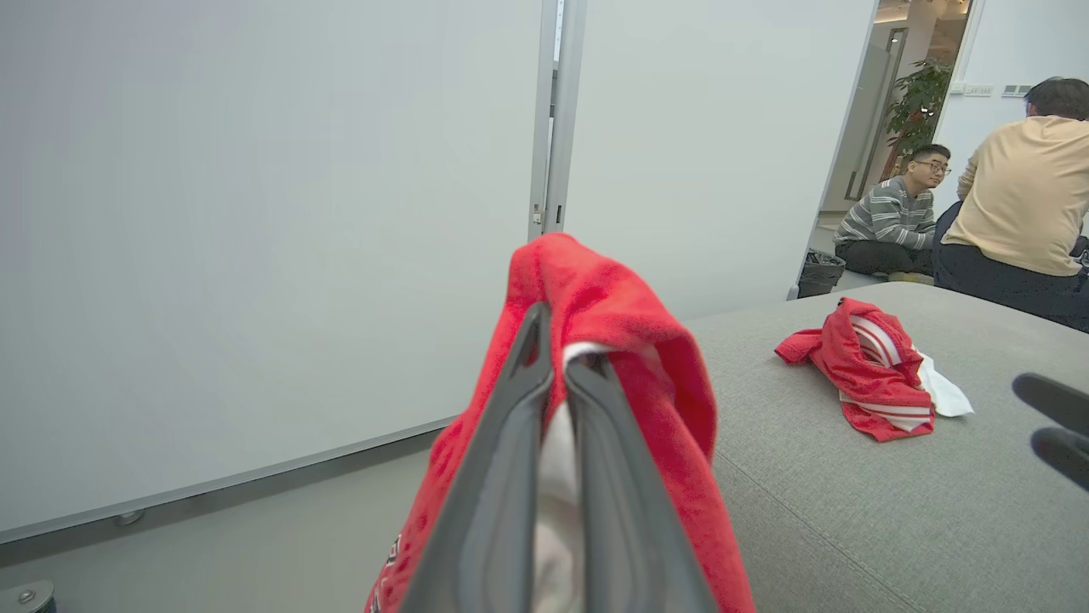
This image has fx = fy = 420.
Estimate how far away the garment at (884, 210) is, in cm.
227.9
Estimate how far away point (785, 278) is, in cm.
131.3
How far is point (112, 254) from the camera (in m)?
0.48
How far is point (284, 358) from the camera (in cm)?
63.1
